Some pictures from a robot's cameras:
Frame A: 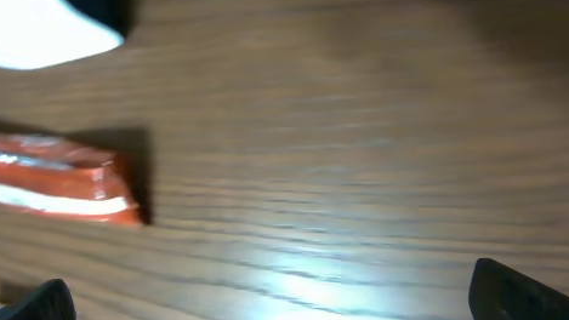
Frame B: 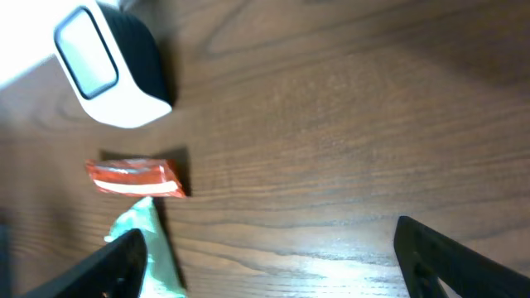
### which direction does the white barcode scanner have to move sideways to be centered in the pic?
Right

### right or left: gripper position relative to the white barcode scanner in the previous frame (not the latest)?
Right

